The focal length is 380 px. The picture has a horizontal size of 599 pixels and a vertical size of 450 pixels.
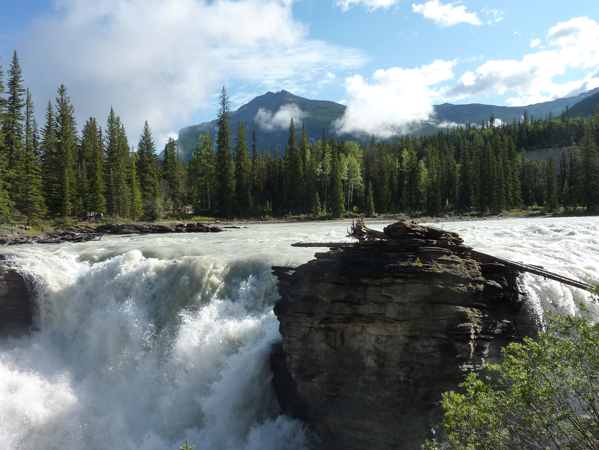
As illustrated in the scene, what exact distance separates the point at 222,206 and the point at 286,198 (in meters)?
15.2

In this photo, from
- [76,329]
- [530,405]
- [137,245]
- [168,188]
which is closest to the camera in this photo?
[530,405]

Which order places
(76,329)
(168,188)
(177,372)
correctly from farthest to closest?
1. (168,188)
2. (76,329)
3. (177,372)

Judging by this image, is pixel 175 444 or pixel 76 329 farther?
pixel 76 329

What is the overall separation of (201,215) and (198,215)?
2.86 ft

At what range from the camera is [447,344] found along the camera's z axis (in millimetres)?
9245

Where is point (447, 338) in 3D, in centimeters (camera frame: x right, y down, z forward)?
(361, 277, 925)

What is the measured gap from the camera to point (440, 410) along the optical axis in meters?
9.33

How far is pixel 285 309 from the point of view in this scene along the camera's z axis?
1109cm

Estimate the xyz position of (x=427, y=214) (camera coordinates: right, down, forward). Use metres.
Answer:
(25.62, -2.09, 75.85)

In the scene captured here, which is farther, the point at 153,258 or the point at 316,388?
the point at 153,258

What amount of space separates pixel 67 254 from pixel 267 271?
1294 centimetres

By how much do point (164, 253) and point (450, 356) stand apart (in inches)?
571

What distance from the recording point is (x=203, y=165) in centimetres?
7360

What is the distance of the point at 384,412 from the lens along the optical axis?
9.81 m

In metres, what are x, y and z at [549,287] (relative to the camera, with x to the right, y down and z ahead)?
(7.19, 1.81, 10.95)

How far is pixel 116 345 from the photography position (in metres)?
14.5

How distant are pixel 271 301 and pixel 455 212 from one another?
72059 mm

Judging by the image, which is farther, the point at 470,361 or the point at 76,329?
the point at 76,329

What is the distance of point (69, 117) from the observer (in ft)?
226

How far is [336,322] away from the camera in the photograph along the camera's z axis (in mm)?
10243

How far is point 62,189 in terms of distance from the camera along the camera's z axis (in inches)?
2082

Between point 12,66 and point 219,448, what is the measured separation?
6354cm
